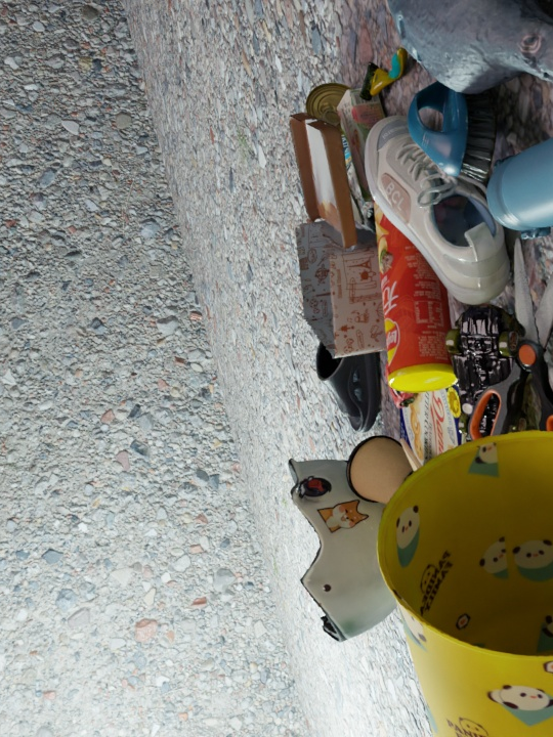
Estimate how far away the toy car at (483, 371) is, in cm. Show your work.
Edges: (480, 305), (499, 434)
Physical size across the line of sight ≈ 12.6 cm
Size in pixels = √((499 - 480)² + (434 - 305)²) = 130 px
Focal length ≈ 940 px
Distance = focal length · physical size / size in pixels = 940 · 12.6 / 130 = 91.1 cm
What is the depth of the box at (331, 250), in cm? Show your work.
Edges: (322, 120), (348, 356)
Physical size across the line of sight ≈ 27.7 cm
Size in pixels = √((348 - 322)² + (356 - 120)²) = 237 px
Distance = focal length · physical size / size in pixels = 940 · 27.7 / 237 = 109.9 cm
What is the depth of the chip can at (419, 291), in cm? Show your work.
Edges: (378, 206), (394, 393)
Physical size across the line of sight ≈ 19.2 cm
Size in pixels = √((394 - 378)² + (393 - 206)²) = 188 px
Distance = focal length · physical size / size in pixels = 940 · 19.2 / 188 = 96.0 cm
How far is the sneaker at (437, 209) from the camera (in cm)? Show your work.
Edges: (371, 127), (506, 287)
Physical size across the line of sight ≈ 19.8 cm
Size in pixels = √((506 - 371)² + (287 - 127)²) = 209 px
Distance = focal length · physical size / size in pixels = 940 · 19.8 / 209 = 89.1 cm
